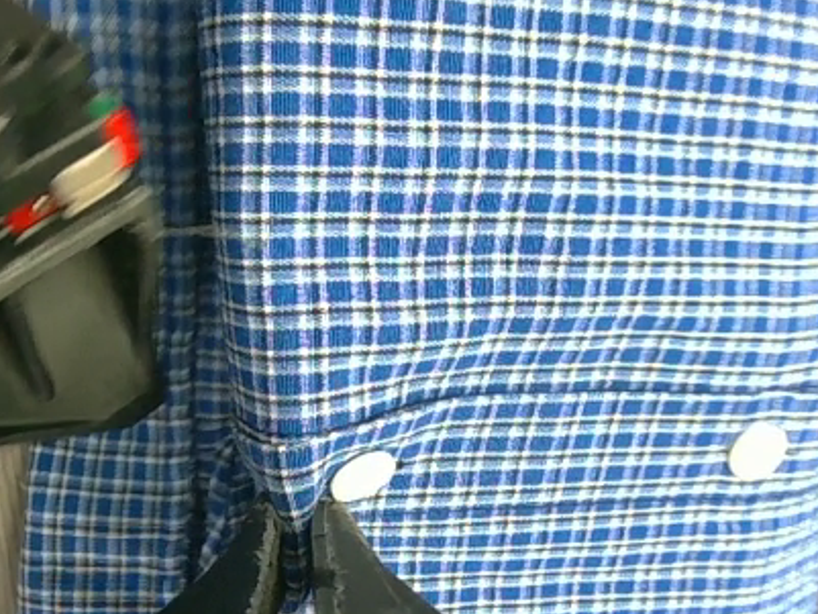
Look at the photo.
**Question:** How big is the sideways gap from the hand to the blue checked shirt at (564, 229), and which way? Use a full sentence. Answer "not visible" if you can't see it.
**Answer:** Seen from the wrist camera, the blue checked shirt at (564, 229) is offset from the fingertips by 0.050m to the right.

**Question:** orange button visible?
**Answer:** Nope

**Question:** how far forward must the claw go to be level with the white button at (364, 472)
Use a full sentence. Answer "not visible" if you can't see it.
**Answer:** Along the tool axis, the white button at (364, 472) sits beyond the tool tip by 0.010m.

